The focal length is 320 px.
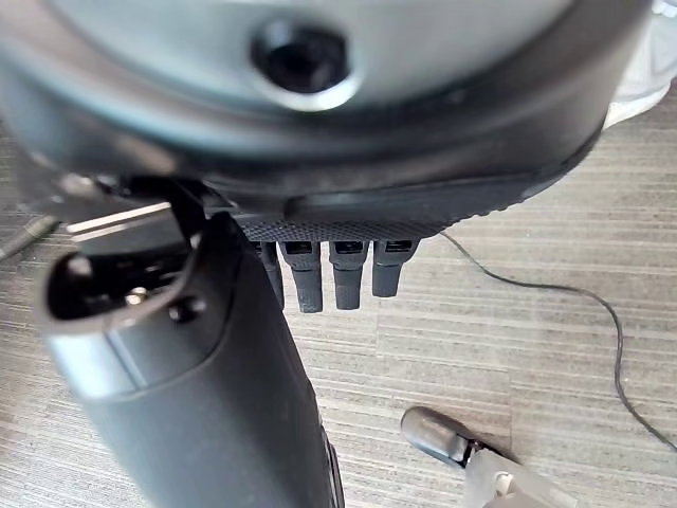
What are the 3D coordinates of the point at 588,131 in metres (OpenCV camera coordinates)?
(0.051, -0.027, 0.064)

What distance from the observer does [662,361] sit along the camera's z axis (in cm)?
54.4

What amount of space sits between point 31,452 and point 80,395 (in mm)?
1255

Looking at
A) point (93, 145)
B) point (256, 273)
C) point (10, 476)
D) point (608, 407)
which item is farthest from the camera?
point (10, 476)

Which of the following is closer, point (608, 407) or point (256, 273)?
point (256, 273)

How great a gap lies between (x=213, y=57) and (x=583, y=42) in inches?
2.20

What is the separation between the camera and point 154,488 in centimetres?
6.3

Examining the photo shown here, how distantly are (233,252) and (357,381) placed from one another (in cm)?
64.0

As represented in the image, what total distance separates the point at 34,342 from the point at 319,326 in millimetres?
975

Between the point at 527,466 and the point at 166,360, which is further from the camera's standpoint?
the point at 527,466

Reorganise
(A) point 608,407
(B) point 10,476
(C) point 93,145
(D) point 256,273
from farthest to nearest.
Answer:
1. (B) point 10,476
2. (A) point 608,407
3. (D) point 256,273
4. (C) point 93,145

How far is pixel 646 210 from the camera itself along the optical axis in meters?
0.621

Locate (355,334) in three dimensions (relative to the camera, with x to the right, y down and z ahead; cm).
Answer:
(4.0, 14.8, 68.3)

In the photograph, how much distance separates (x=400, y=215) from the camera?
0.245ft

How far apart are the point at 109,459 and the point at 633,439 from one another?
3.622 ft

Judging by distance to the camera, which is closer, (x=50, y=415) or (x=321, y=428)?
(x=321, y=428)

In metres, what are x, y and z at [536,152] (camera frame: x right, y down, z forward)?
(0.039, -0.022, 0.063)

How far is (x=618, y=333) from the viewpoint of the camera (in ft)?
1.887

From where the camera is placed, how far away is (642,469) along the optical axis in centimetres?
52.4

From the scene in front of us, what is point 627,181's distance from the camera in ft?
2.108

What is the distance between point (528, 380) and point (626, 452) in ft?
0.605

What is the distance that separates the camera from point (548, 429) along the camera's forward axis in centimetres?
57.0

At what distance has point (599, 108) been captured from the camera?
6.1 centimetres
